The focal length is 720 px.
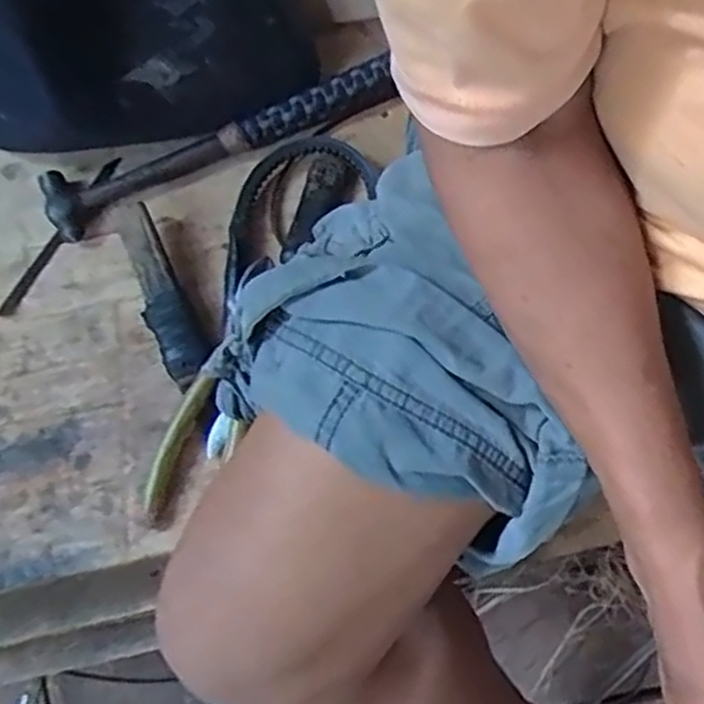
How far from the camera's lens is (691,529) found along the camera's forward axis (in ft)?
0.963

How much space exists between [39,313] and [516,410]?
32.6cm

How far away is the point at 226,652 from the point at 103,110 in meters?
0.340

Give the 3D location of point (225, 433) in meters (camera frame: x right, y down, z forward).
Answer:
(-0.074, 0.047, 0.465)

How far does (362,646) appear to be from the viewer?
0.377 metres

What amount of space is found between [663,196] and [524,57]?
0.301 feet

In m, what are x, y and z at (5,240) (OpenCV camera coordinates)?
(-0.235, -0.080, 0.528)

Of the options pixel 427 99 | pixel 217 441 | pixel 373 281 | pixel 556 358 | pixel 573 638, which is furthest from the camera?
pixel 573 638

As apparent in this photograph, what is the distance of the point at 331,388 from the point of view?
13.84 inches

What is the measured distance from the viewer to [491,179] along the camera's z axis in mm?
279

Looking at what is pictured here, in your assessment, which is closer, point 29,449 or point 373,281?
point 373,281

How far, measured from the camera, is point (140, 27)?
46.8cm

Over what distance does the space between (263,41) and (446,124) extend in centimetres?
27.0

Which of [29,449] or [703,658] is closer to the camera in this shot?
[703,658]

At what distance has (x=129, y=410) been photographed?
19.05 inches

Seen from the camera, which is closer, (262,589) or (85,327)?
(262,589)

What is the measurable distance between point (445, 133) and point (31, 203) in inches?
14.45

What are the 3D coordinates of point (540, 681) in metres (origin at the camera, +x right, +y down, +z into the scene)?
(0.177, 0.299, 0.689)

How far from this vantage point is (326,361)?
356mm

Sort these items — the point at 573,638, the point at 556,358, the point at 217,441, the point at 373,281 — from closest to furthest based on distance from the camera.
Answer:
the point at 556,358 < the point at 373,281 < the point at 217,441 < the point at 573,638

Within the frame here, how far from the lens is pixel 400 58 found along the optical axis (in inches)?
10.60

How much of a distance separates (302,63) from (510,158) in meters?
0.298

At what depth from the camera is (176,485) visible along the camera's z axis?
1.523ft
